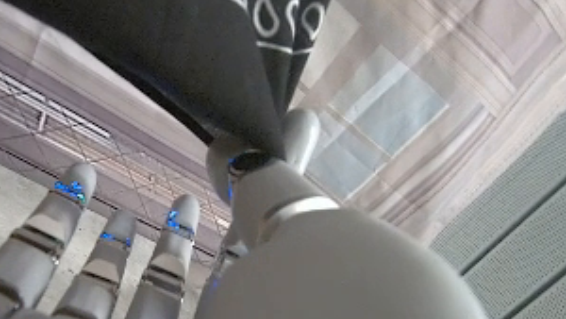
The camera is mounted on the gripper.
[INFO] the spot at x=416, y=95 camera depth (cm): 56.8
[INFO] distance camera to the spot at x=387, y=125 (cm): 58.5
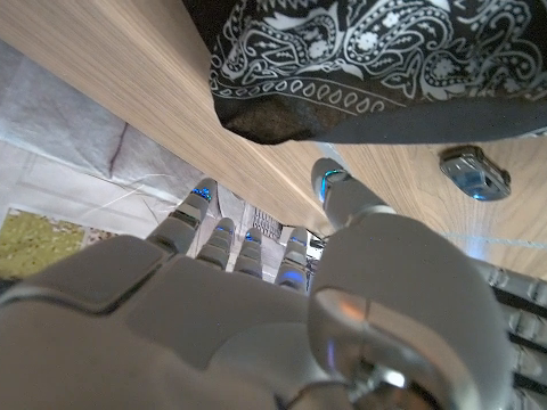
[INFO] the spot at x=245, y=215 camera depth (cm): 55.9
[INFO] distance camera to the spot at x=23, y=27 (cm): 24.5
